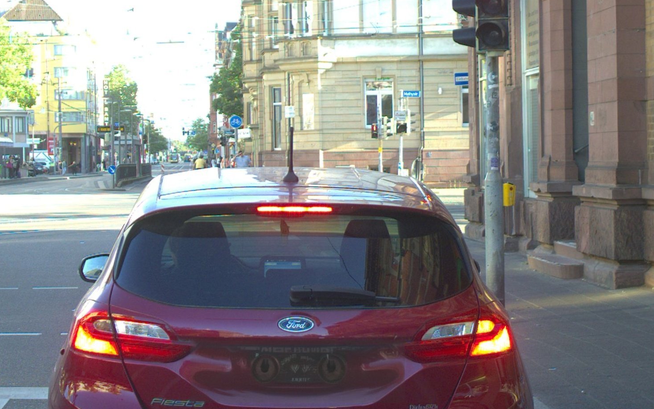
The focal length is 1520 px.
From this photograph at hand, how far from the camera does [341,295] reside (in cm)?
491

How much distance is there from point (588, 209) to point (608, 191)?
2215 mm

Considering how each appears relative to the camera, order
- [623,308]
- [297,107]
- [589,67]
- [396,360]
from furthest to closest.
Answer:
1. [297,107]
2. [589,67]
3. [623,308]
4. [396,360]

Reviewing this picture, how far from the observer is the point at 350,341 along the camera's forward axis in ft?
15.8

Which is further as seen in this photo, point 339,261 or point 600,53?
point 600,53

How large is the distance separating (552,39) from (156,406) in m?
14.2

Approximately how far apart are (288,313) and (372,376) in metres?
0.34

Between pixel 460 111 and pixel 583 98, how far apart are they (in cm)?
4523

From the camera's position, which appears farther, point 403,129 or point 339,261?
point 403,129

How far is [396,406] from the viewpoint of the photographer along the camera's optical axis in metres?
4.85

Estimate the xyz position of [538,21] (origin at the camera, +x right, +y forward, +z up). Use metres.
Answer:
(2.85, 20.48, 2.45)

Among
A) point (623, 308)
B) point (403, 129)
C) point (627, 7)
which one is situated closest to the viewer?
point (623, 308)

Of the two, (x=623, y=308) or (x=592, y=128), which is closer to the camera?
(x=623, y=308)

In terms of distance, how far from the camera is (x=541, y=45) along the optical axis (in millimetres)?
20386

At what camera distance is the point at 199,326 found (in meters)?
4.90

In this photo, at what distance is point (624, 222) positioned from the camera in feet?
49.8

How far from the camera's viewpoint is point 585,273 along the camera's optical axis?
16.4 m

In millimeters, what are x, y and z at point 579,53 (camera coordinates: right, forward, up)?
(2983, 17994, 1775)

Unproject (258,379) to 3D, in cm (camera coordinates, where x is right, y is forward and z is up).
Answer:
(-22, 487, -56)

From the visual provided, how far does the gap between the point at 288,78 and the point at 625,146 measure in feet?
181

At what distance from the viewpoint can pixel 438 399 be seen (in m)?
4.92

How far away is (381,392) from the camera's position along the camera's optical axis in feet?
16.0

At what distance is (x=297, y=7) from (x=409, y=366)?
59.9 metres
